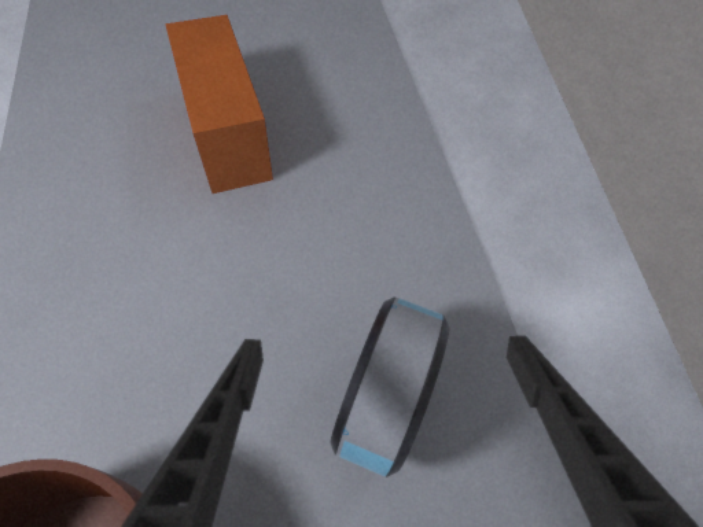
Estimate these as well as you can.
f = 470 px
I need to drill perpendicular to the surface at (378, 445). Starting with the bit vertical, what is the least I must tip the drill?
~57 degrees.
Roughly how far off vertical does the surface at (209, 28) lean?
~90 degrees.
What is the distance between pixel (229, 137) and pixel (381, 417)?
~20.7 cm.
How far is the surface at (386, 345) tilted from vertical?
~88 degrees.
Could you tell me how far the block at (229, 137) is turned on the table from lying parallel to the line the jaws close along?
~71 degrees.
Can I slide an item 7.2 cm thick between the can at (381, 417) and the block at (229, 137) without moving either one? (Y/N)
Y.
